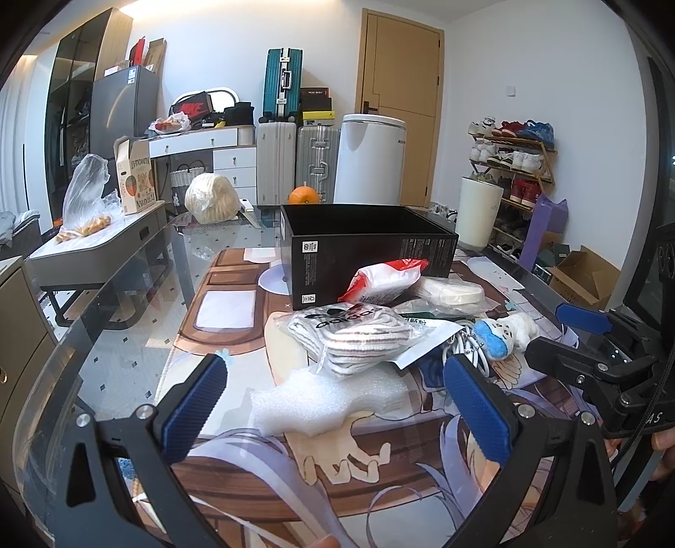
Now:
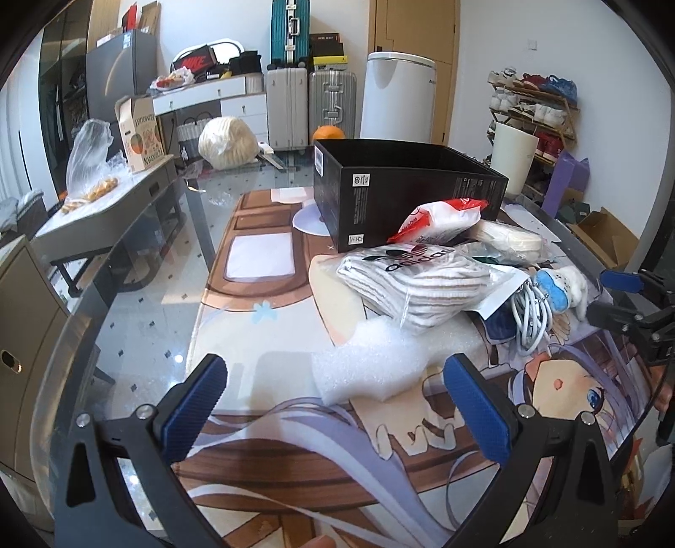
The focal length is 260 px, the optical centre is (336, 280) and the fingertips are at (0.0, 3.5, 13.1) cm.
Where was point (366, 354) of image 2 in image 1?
[295, 395]
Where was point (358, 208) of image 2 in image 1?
[309, 271]
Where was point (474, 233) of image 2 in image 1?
[417, 290]
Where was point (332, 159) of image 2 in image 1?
[289, 226]
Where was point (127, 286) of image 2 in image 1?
[113, 324]
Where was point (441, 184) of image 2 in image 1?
[388, 246]
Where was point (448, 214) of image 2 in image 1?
[387, 275]
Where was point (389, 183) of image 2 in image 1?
[336, 248]
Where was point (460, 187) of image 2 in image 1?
[407, 248]
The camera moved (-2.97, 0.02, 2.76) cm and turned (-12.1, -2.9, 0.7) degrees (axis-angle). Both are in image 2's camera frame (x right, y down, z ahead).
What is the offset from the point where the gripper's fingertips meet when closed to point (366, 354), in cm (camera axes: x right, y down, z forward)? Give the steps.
Same point in image 1: (295, 395)
Lens distortion: too large to triangulate
Depth ≈ 11.8 cm
Right of the camera = (x − centre x) × depth ÷ focal length = (366 − 336) × 11.8 ÷ 260 = 1.4 cm
Down from the camera = (y − centre y) × depth ÷ focal length = (354 − 280) × 11.8 ÷ 260 = 3.4 cm
From the fingertips = (right, down, depth) − fingertips = (1.4, 3.4, 11.8) − (0.0, 3.5, 13.1) = (1.4, -0.1, -1.3) cm
Between the fingers? yes
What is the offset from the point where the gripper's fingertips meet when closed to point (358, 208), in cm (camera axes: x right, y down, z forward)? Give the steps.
Same point in image 1: (309, 271)
Lens distortion: small
Without the rotation = (309, 271) rotated by (12.1, 2.9, -0.7) degrees = (321, 215)
Parallax in x = 321 − 358 = -37 px
Pixels from centre = 321 − 336 = -15 px
Depth = (focal length × move right − pixels from centre × move ahead) ÷ parallax = (260 × (-2.97) − (-15) × 2.76) ÷ (-37) = (-772.2 − (-41.4)) ÷ (-37) = -730.8 ÷ (-37) = 19.8 cm
Right of the camera ≈ 1.8 cm
Down from the camera ≈ -5.6 cm
From the fingertips = (right, down, depth) − fingertips = (1.8, -5.6, 19.8) − (0.0, 3.5, 13.1) = (1.8, -9.1, 6.7) cm
Between the fingers? no
